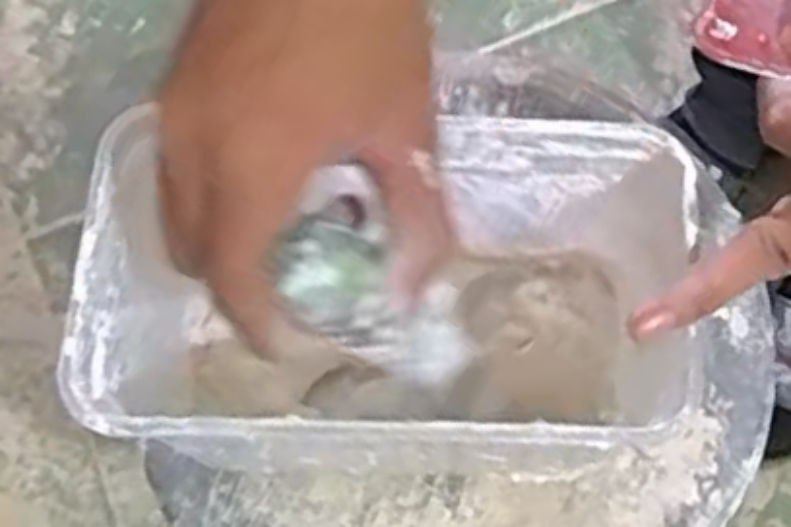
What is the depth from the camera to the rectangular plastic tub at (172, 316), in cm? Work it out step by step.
Edge pixels: (63, 335), (704, 359)
True size across the line of sight: about 23.5 cm
Apparent size = sqrt((704 - 63)^2 + (359 - 335)^2) = 641 px
Focal length: about 1130 px
Depth = focal length * true size / apparent size = 1130 * 23.5 / 641 = 41.4 cm
